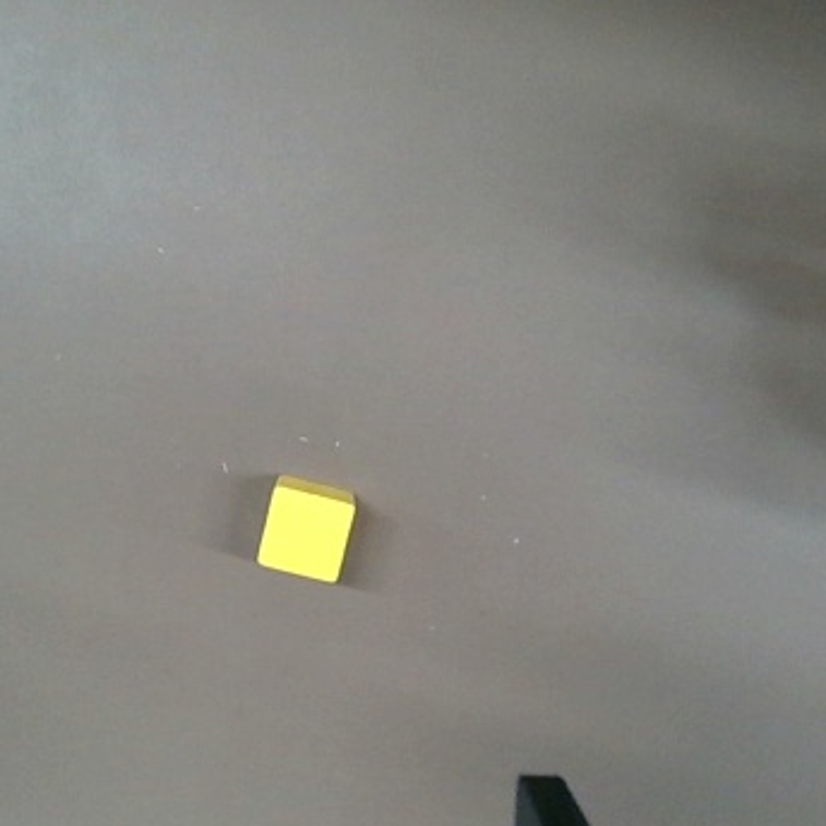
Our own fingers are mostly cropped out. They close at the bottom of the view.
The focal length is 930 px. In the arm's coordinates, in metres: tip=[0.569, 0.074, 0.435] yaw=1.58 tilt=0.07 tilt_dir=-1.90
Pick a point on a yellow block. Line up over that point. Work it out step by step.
Yellow block: pixel (310, 517)
Going straight down, the gripper lands at: (333, 499)
Offset right in the image ≈ -0.014 m
Offset up in the image ≈ -0.011 m
Image right, in the arm's axes = (cos(yaw), sin(yaw)) = (cos(1.58), sin(1.58)) = (-0.009, 1.000)
Image up, in the arm's axes = (-sin(yaw), cos(yaw)) = (-1.000, -0.009)
Move = offset right · image right + offset up · image up = -0.014 · (-0.009, 1.000) + (-0.011) · (-1.000, -0.009) = (0.011, -0.014) m
New position = tip + move = (0.569, 0.074) + (0.011, -0.014) = (0.580, 0.060) m
Length of the move = √(0.011² + (-0.014)²) = 0.018 m
Lined up before the move (within 0.02 m)? 0.018 < 0.02, so yes
